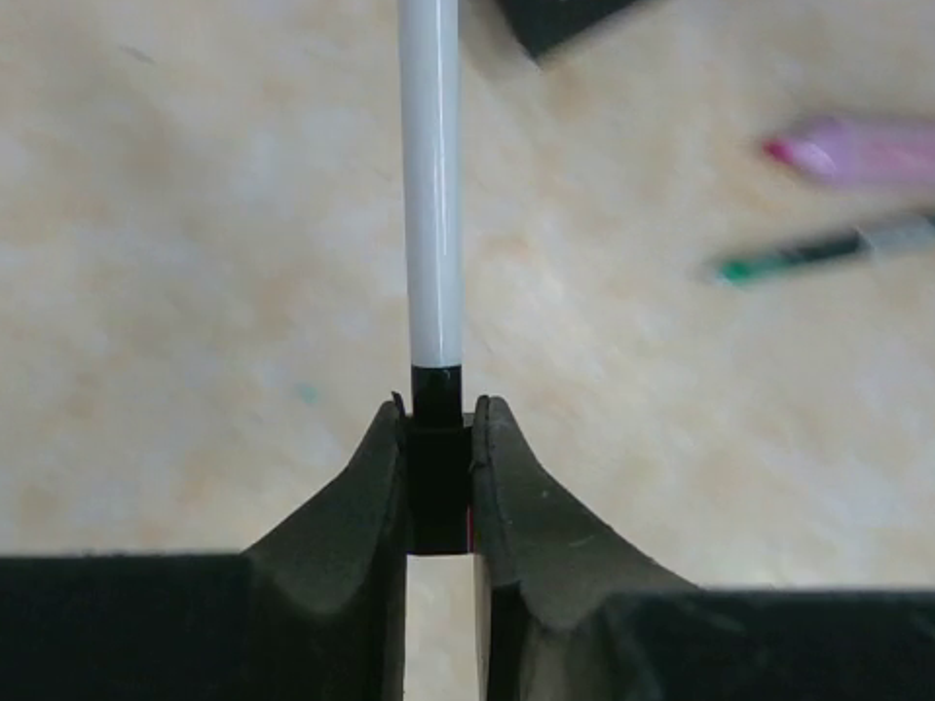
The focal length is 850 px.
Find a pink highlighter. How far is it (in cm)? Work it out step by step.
Pixel: (850, 152)
Edge pixels: (881, 183), (883, 120)
Size in the image = √((883 - 881)² + (183 - 120)²) = 63 px
Actual size ≈ 2.1 cm
Distance from the camera = focal length × actual size / size in the image = 850 × 2.1 / 63 = 28.3 cm
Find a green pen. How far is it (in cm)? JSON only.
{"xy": [912, 230], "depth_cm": 29.7}
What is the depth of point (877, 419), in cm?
30.4
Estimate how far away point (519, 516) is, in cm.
9.2
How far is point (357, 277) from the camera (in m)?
0.248
